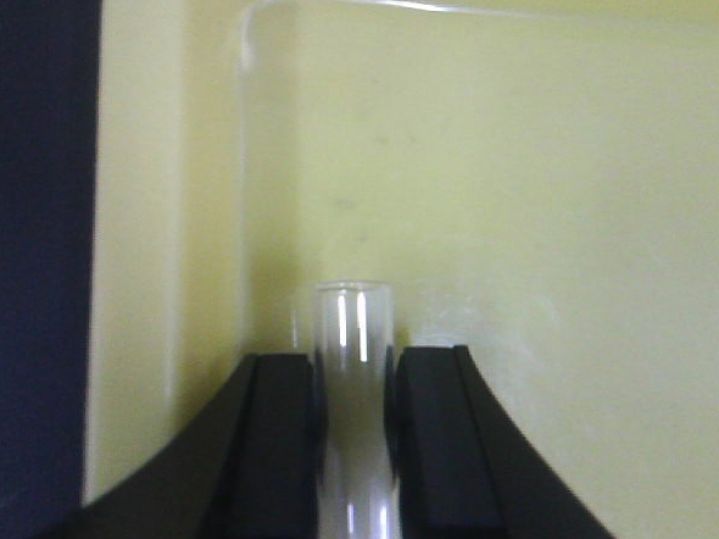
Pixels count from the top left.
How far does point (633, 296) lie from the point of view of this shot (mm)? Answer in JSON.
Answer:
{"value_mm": 156}
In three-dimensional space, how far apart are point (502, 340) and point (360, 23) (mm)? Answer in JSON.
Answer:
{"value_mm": 87}
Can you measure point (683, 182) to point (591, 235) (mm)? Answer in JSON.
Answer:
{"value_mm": 31}
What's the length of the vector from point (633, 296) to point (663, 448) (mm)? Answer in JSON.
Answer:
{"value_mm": 39}
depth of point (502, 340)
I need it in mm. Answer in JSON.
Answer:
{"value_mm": 150}
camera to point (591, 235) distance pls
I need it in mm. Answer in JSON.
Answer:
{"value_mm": 156}
